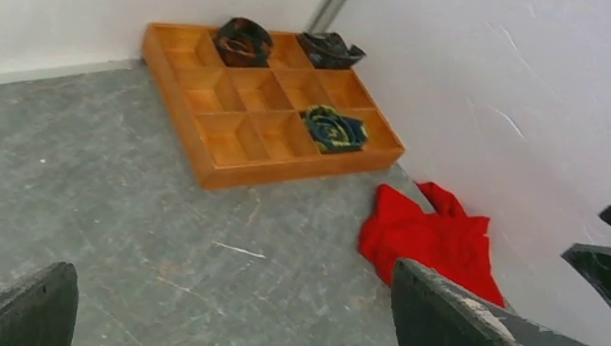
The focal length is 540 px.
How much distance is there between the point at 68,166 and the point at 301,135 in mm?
326

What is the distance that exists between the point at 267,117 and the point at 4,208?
0.38 meters

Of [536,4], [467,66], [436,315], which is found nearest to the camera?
[436,315]

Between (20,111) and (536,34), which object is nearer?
(20,111)

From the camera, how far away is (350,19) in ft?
3.20

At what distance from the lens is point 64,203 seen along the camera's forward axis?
0.57 m

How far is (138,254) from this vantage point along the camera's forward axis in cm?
57.7

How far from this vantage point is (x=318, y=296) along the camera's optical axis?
2.185ft

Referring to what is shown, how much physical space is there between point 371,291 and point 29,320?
0.64 metres

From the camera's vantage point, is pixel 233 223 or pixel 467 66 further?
pixel 467 66

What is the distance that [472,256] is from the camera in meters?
0.81

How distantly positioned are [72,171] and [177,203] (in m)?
0.13

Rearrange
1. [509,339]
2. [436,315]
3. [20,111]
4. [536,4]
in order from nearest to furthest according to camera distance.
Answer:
[509,339] → [436,315] → [20,111] → [536,4]

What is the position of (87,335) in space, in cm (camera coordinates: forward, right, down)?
(49.5, -21.1, 15.7)

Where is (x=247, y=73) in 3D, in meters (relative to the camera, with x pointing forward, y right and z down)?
(0.805, -0.088, -0.145)

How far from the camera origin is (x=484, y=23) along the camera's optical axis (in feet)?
2.70

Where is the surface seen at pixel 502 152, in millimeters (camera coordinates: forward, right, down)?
(845, 287, -28)

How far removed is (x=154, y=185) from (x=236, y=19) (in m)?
0.31

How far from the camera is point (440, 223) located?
2.738ft

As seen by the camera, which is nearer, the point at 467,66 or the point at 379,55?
the point at 467,66

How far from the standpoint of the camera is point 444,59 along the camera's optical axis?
0.88 metres

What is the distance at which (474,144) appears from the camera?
871mm

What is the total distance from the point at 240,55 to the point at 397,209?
0.32m
